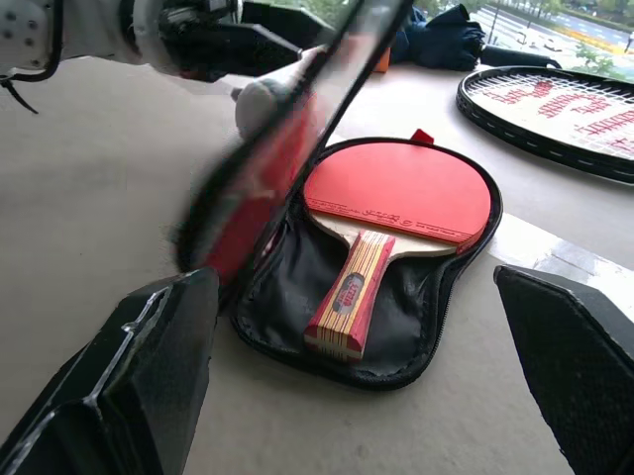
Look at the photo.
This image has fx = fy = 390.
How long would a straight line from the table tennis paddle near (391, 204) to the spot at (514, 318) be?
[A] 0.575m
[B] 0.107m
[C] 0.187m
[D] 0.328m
[C] 0.187m
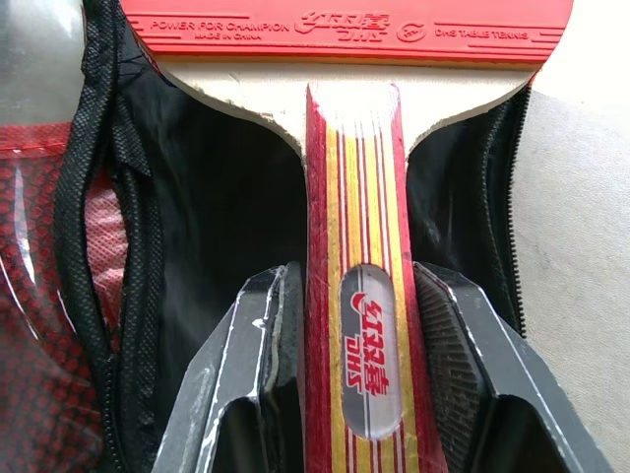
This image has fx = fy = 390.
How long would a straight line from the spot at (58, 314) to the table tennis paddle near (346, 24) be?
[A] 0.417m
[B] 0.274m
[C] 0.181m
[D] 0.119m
[D] 0.119m
